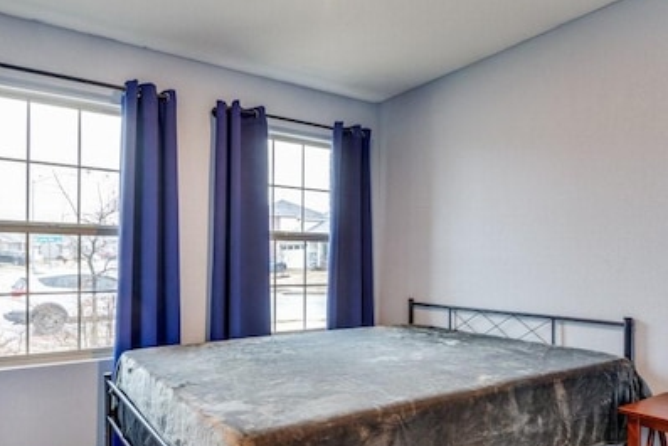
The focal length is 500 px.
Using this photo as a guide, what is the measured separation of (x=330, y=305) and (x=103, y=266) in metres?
1.67

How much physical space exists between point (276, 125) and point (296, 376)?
6.97ft

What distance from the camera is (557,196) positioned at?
2988 mm

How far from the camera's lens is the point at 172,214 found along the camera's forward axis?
3066 mm

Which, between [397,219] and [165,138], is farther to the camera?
[397,219]

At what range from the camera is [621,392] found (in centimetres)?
239

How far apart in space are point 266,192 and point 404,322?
1500 mm

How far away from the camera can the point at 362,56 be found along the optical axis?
3403 millimetres

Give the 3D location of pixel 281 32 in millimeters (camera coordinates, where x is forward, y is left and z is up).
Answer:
(3043, 311, 1105)

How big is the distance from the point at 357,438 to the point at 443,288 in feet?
7.32

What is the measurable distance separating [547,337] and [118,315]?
251 cm

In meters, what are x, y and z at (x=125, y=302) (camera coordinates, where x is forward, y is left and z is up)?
(2.85, 1.21, -0.46)

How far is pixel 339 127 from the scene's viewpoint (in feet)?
13.1

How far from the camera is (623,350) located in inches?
102

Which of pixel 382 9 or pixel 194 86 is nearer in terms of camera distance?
pixel 382 9

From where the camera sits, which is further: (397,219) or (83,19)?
(397,219)

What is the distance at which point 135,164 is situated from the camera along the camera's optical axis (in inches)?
118

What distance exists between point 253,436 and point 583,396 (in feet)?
5.29

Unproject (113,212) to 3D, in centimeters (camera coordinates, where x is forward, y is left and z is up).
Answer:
(307, 136, 5)

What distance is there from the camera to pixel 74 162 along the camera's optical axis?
9.82 ft

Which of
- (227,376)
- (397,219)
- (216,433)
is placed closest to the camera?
(216,433)

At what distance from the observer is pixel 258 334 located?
343cm

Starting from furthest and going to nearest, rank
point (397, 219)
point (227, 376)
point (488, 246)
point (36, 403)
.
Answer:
point (397, 219) > point (488, 246) > point (36, 403) > point (227, 376)
